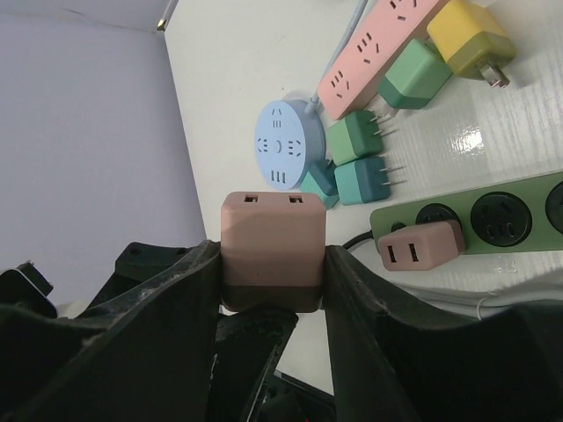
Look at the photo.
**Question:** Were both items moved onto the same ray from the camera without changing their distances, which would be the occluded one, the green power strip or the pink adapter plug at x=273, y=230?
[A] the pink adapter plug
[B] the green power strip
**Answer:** B

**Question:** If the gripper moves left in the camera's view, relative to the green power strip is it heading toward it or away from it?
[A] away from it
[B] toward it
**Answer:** A

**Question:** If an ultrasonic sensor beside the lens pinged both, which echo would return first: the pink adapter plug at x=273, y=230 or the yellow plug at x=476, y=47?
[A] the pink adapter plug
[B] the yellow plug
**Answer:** A

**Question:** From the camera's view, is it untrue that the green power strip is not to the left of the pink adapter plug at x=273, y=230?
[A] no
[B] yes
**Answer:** A

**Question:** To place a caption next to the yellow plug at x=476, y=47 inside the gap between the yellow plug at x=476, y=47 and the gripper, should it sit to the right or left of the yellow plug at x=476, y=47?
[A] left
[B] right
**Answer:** A

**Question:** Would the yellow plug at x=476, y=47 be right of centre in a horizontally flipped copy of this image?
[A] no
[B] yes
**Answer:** A

